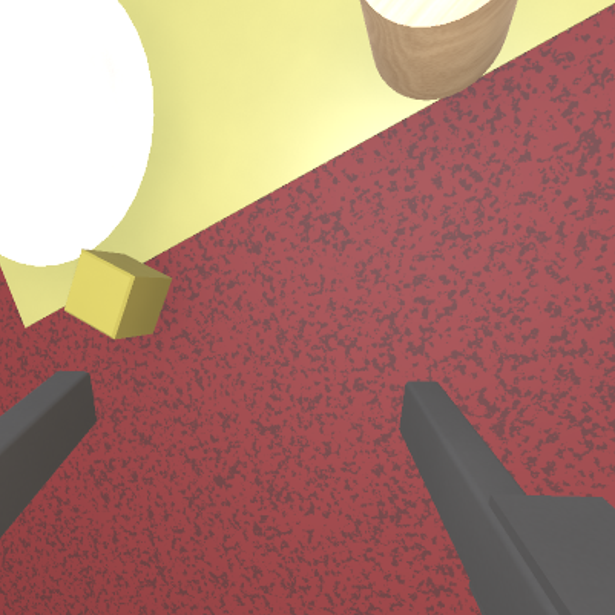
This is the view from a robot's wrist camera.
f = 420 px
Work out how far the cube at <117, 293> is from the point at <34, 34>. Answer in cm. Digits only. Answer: 15.9
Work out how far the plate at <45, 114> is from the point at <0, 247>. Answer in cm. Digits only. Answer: 8.1
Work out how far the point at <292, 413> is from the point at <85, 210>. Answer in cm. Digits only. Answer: 16.2
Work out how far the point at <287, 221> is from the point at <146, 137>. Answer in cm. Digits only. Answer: 8.0
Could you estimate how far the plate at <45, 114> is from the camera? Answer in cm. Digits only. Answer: 24.8
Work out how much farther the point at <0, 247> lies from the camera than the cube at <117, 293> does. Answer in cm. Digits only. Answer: 3.8
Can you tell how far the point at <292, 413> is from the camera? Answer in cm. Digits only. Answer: 21.9
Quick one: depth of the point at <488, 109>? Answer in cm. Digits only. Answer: 19.2
